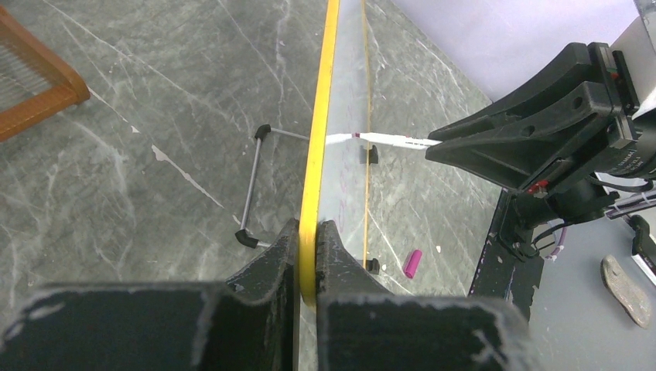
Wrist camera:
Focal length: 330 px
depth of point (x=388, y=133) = 534 millimetres
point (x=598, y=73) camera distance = 205 millimetres
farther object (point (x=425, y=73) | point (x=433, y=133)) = point (x=425, y=73)
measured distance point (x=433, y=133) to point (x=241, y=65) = 289 millimetres
